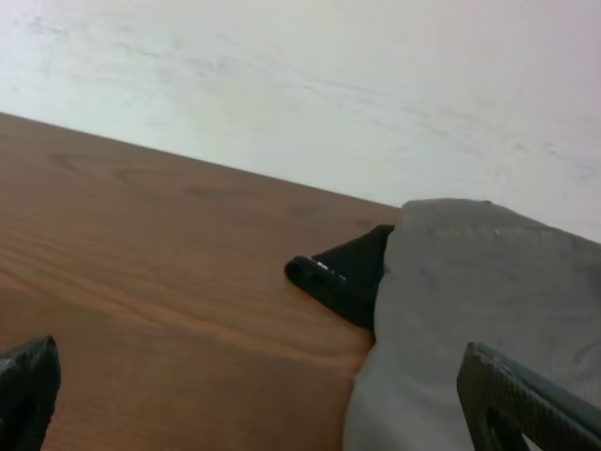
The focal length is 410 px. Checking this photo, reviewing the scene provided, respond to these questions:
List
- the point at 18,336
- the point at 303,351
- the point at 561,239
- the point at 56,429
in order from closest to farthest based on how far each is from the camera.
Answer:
the point at 56,429
the point at 18,336
the point at 303,351
the point at 561,239

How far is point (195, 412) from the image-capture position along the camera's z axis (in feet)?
0.861

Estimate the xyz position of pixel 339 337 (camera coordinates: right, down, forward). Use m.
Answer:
(0.033, 0.097, 0.359)

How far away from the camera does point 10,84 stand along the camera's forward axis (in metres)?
0.578

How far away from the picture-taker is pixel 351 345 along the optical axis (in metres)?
0.355

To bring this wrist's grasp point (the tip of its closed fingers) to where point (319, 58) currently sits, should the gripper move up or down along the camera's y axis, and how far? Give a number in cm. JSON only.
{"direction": "up", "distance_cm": 25.6}

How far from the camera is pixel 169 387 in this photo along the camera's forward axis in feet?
0.893

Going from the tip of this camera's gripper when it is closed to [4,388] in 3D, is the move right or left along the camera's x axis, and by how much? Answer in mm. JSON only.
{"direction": "left", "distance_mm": 45}

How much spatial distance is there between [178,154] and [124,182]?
130 mm

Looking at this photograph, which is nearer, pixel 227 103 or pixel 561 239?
pixel 561 239

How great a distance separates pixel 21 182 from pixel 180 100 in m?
0.241

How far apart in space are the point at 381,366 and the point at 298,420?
2.67 inches

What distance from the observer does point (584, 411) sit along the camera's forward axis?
6.8 centimetres

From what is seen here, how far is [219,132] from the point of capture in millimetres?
595

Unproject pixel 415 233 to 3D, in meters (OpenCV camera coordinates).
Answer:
(0.129, 0.009, 0.479)

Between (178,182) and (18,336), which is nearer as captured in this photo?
(18,336)

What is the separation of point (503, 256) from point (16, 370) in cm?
44.8

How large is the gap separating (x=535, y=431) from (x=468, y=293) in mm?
323

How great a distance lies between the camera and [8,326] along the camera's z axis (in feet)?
0.910

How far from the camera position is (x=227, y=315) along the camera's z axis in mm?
348

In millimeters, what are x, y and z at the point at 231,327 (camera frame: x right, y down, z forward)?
(-58, 85, 336)

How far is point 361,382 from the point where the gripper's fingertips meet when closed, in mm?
210

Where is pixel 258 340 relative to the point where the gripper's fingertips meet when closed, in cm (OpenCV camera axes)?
(-2.5, 5.9, 23.7)

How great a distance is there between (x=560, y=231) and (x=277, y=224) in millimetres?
319

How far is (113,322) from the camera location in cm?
30.7

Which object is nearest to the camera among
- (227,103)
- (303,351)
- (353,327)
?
(303,351)

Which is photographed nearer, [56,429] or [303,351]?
[56,429]
